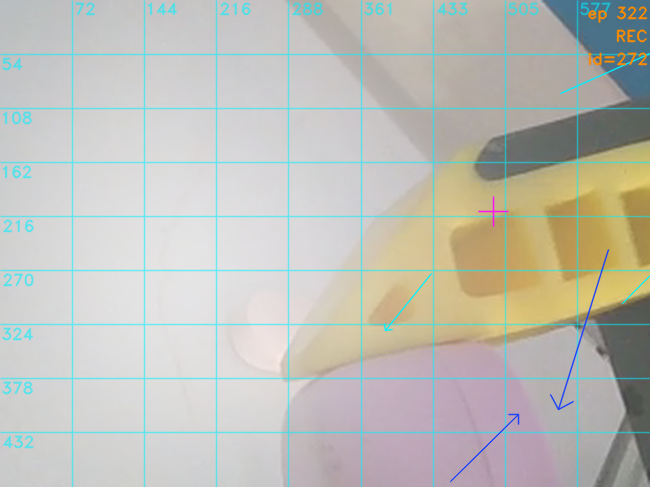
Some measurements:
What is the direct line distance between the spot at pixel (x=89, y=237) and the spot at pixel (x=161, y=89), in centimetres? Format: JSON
{"value_cm": 13.3}
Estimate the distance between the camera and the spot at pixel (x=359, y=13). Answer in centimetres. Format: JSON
{"value_cm": 72.7}
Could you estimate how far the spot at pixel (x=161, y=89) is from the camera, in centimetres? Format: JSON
{"value_cm": 53.1}
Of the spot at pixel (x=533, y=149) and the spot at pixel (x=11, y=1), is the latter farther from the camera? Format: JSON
{"value": true}
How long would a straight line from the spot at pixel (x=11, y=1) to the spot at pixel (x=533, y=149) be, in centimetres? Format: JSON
{"value_cm": 45.9}
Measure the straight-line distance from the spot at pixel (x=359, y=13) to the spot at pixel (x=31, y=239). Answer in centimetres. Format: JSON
{"value_cm": 40.4}
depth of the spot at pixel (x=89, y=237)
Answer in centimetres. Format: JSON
{"value_cm": 43.8}
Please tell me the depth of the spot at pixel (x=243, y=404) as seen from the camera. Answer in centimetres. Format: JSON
{"value_cm": 43.3}
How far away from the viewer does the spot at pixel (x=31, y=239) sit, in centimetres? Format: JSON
{"value_cm": 41.8}
